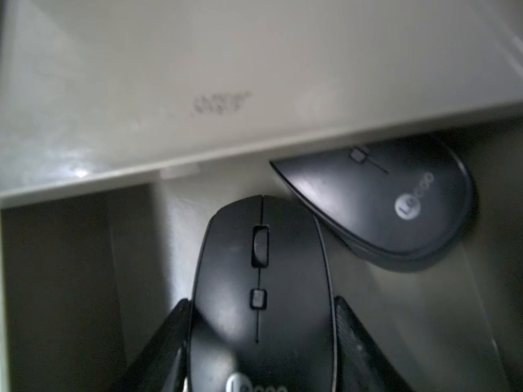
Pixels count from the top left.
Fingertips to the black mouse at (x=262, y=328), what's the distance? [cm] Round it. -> Roughly 2cm.
